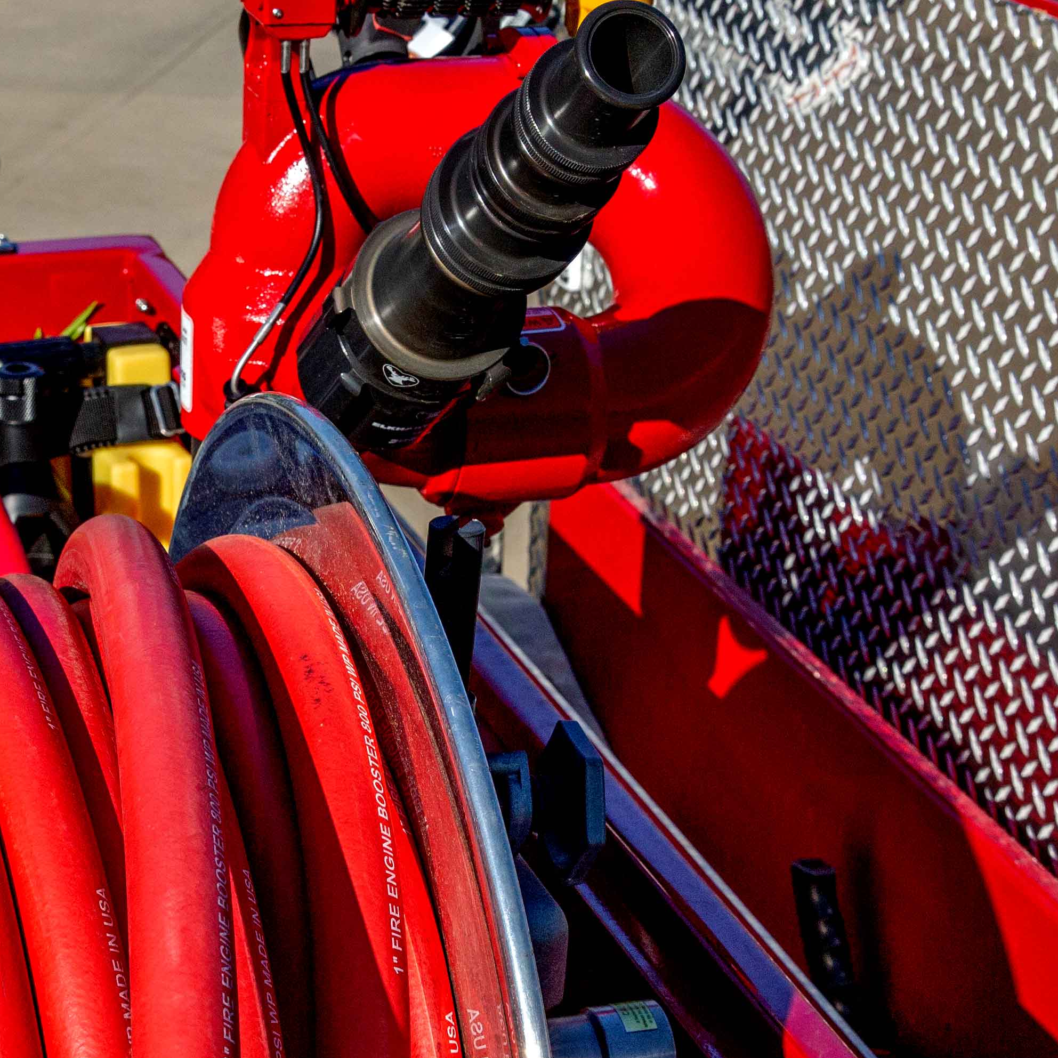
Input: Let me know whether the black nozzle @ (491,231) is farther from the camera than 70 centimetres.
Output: Yep
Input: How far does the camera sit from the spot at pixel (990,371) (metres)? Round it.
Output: 1.92 metres
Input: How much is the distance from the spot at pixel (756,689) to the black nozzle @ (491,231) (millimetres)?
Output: 673 millimetres
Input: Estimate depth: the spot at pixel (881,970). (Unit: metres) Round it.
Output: 2.01 metres
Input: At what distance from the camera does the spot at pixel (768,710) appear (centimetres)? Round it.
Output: 214 centimetres
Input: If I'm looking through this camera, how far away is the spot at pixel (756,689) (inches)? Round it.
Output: 85 inches
